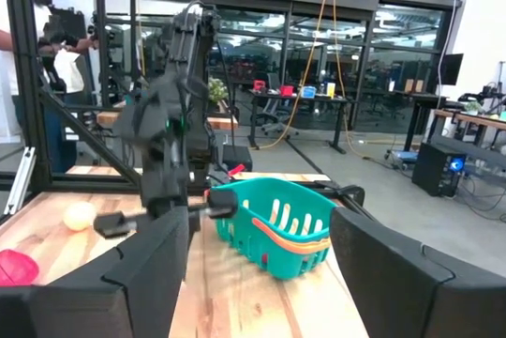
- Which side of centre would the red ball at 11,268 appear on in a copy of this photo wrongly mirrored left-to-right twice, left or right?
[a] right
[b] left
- b
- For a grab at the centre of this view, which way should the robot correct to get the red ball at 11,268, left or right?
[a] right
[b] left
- b
